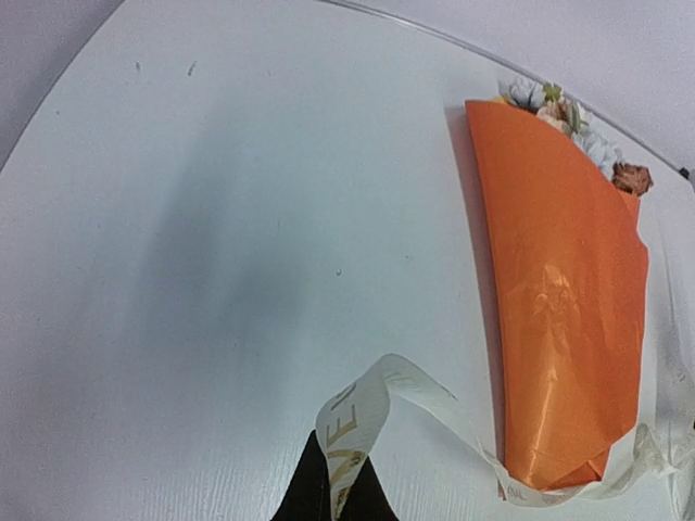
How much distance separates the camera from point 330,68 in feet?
1.211

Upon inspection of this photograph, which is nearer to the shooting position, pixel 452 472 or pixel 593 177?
pixel 452 472

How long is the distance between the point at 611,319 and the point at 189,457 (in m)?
0.382

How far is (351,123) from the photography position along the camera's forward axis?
1.138 feet

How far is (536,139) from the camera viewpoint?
30.5 cm

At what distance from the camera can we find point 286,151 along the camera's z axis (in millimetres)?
319

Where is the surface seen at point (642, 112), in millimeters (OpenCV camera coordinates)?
(569, -265, 494)

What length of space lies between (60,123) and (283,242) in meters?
0.259

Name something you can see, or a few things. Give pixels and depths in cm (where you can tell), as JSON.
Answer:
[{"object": "ribbon", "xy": [364, 404]}, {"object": "bouquet", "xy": [565, 293], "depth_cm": 26.8}]

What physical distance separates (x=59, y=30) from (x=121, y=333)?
0.346 meters

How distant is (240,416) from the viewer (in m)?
0.237

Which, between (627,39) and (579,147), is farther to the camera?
(627,39)

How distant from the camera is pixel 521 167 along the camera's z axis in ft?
0.986

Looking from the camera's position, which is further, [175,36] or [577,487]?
[175,36]

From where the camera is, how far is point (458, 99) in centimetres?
40.1

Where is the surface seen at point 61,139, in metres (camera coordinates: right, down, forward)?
(-0.263, -0.108, 0.272)

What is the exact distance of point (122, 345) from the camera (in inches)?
9.15

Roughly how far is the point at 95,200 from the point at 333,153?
0.216 meters
